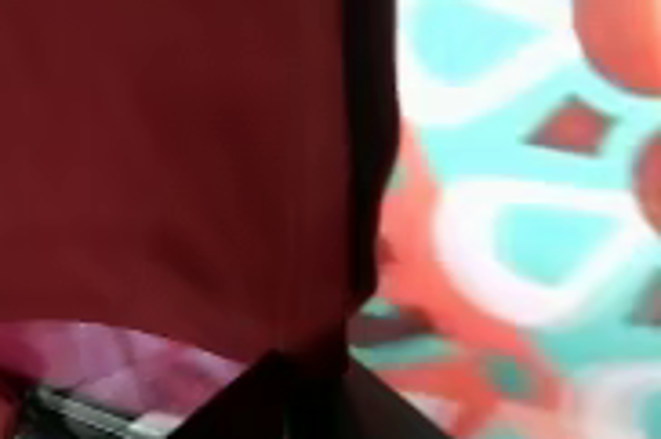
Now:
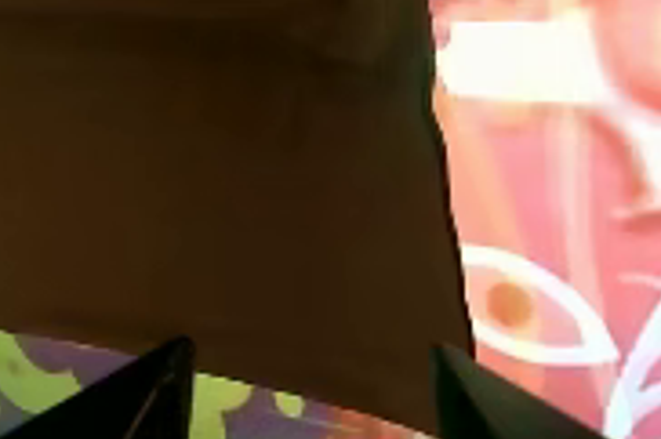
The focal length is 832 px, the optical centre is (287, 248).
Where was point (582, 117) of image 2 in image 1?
out of view
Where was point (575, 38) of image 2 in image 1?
out of view
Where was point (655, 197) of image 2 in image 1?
out of view
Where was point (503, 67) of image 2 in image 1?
out of view
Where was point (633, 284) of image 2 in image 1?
out of view
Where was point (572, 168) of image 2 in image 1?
out of view
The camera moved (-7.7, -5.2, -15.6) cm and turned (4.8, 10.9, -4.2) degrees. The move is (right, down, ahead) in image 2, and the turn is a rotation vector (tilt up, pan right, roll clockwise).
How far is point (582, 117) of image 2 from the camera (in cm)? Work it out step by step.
Same point in image 1: out of view, so can't triangulate
Depth ≈ 30.0 cm
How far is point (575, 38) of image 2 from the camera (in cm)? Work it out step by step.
Same point in image 1: out of view, so can't triangulate
Depth ≈ 29.2 cm
